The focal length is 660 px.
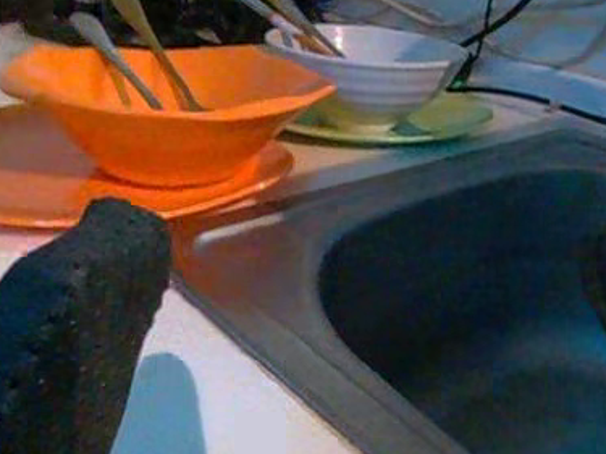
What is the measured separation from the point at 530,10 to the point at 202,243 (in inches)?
17.10

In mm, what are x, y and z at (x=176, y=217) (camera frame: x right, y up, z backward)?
(-65, 6, -343)

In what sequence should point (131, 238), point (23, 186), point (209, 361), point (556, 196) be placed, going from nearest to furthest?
point (131, 238)
point (209, 361)
point (23, 186)
point (556, 196)

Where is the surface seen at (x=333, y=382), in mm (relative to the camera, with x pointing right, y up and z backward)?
(12, -57, -244)

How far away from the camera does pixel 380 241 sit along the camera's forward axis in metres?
0.386

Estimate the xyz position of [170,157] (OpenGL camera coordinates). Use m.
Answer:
(-0.067, 0.036, -0.333)

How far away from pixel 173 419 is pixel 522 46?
21.00 inches

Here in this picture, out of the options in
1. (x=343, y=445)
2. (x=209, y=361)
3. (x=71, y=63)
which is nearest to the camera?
(x=343, y=445)

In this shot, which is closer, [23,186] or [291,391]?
[291,391]

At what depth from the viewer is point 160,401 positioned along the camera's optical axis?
23.2 cm

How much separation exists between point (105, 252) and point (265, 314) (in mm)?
203

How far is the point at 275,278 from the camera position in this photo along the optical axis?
0.306 meters

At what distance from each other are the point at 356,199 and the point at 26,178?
18.8 centimetres

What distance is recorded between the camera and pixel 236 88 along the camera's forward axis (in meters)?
0.447

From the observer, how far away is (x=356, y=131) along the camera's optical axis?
0.479 meters

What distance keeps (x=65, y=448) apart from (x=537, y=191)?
17.68 inches

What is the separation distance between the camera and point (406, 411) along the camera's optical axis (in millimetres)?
233

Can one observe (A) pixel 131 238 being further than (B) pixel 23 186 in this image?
No

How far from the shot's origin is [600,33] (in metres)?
0.555

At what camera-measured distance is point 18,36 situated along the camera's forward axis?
75.2 centimetres

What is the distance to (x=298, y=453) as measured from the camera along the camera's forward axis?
0.212m

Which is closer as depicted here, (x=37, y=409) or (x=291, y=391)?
(x=37, y=409)

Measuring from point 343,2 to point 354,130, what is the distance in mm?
392
